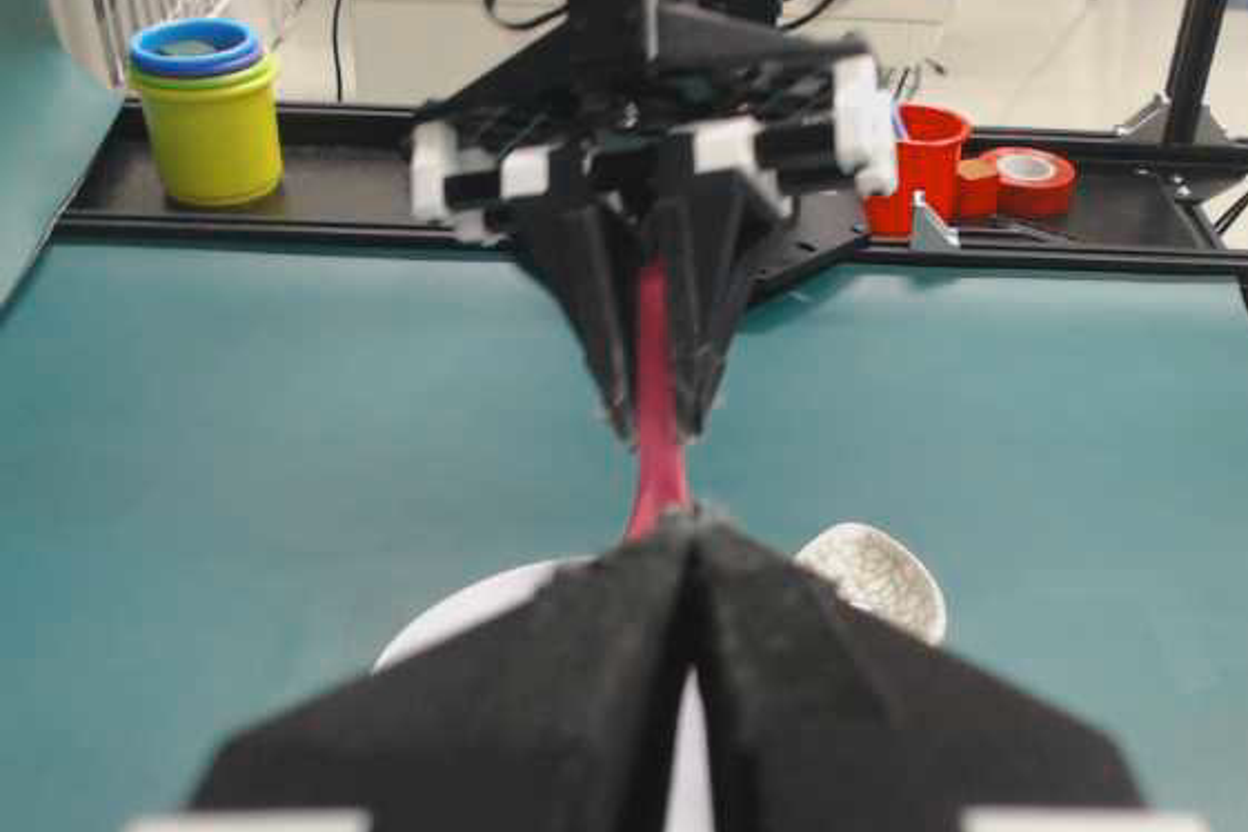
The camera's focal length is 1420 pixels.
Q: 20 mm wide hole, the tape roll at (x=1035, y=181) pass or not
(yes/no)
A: no
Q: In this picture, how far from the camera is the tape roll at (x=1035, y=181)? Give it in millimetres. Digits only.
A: 833
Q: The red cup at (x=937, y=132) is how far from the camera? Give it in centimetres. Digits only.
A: 85.0
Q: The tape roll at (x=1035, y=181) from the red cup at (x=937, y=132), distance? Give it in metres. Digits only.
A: 0.066
